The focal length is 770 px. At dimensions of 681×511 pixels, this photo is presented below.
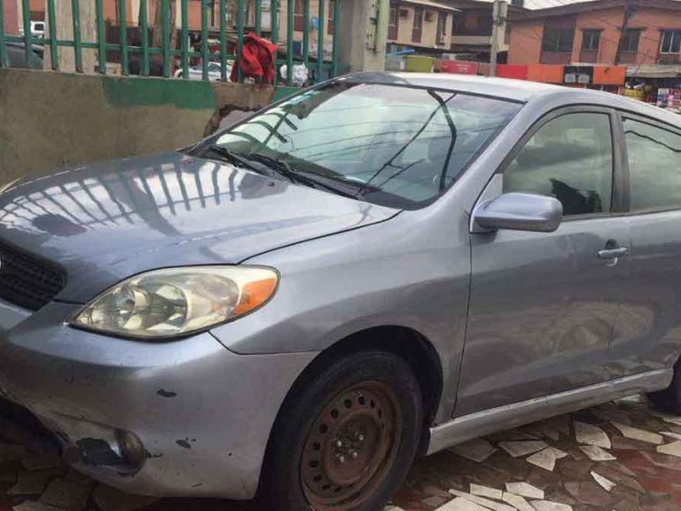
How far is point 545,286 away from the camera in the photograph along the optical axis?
3.04 meters

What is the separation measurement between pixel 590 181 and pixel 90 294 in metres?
2.23

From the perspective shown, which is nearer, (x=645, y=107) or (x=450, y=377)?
(x=450, y=377)

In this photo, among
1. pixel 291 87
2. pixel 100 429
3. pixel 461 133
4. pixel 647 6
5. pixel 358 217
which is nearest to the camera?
pixel 100 429

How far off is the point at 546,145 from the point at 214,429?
6.18 feet

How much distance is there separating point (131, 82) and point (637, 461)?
3639mm

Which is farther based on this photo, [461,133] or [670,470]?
[670,470]

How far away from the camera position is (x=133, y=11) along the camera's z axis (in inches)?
249

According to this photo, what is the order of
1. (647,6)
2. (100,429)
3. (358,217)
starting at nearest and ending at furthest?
(100,429) → (358,217) → (647,6)

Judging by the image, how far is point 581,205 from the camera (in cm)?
333

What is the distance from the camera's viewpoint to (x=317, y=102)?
376 cm

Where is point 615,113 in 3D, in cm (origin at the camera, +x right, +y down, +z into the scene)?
(130, -67, 360)

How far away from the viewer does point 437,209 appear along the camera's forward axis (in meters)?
2.77

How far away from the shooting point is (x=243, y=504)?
2730mm

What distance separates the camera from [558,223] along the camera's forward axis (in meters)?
2.84

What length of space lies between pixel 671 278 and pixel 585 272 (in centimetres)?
75

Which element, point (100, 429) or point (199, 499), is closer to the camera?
point (100, 429)

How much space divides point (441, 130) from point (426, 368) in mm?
1013

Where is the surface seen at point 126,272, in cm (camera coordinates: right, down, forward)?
(-63, 5, 228)

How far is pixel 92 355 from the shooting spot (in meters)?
2.18

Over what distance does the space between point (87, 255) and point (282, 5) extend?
496 cm

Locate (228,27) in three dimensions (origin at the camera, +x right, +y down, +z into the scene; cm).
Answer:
(-82, -167, 567)

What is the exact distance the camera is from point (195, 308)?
224 centimetres
